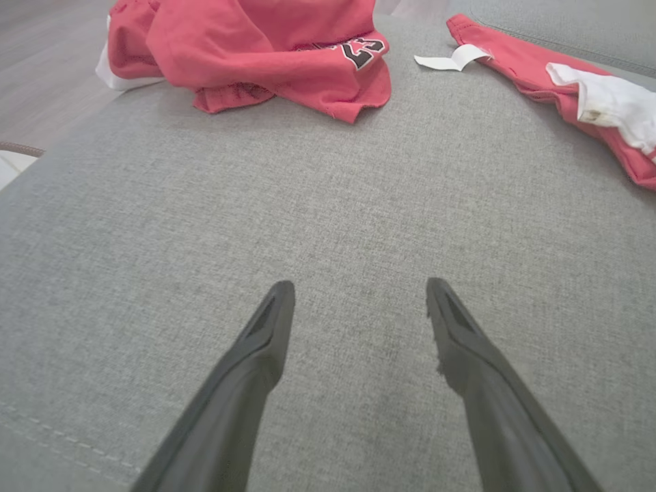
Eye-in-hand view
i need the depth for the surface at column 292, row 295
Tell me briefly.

Somewhere near 10.0 cm.

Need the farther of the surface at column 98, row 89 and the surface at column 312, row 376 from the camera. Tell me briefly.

I'd go with the surface at column 98, row 89.

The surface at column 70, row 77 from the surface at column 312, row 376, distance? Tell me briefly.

That's roughly 123.0 cm.

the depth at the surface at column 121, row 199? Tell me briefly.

Close to 18.4 cm.

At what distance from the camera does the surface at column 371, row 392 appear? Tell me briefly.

Its depth is about 12.6 cm.

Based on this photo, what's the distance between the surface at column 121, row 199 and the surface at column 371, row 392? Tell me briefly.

Somewhere around 15.9 cm.

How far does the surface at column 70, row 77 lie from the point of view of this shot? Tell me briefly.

Around 98.5 cm.

